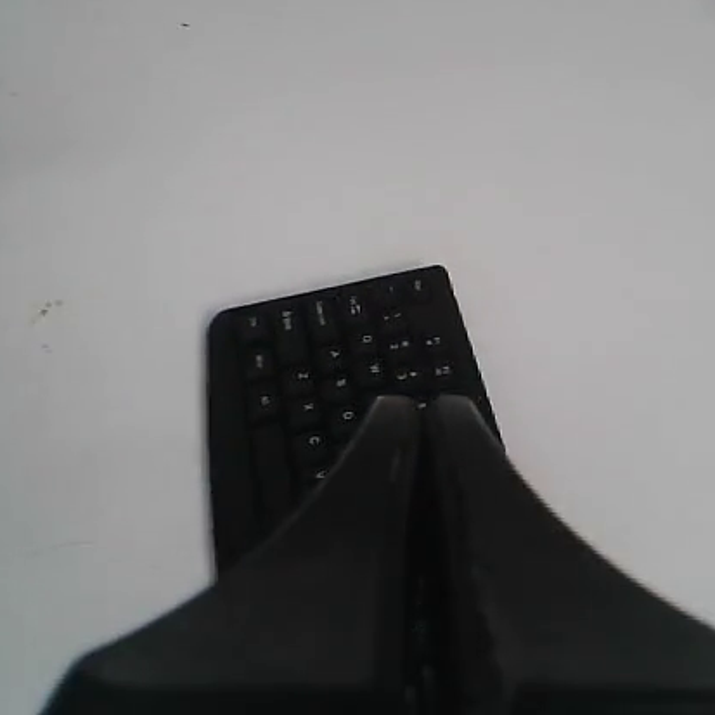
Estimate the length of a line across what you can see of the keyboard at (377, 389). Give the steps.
Physical size ≈ 14.5 cm
Opposite edges: (208, 444), (474, 359)
Size in the image = √((474 - 208)² + (444 - 359)²) = 279 px
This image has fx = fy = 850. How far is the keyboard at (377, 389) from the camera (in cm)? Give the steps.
Depth = focal length · physical size / size in the image = 850 · 14.5 / 279 = 44.2 cm
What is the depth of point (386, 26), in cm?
66.0
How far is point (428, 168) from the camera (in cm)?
57.2
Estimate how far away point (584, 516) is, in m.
0.431
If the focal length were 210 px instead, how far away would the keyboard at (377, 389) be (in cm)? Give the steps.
Depth = focal length · physical size / size in the image = 210 · 14.5 / 279 = 10.9 cm
